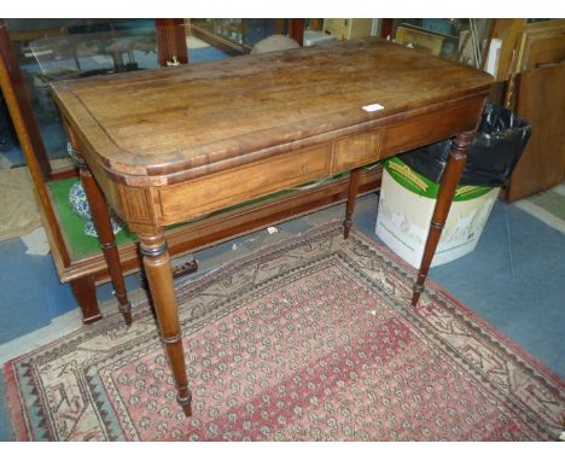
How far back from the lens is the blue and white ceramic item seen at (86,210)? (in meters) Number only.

1.90

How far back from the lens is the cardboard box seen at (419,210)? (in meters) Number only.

2.05

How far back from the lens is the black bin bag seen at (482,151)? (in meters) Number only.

1.92

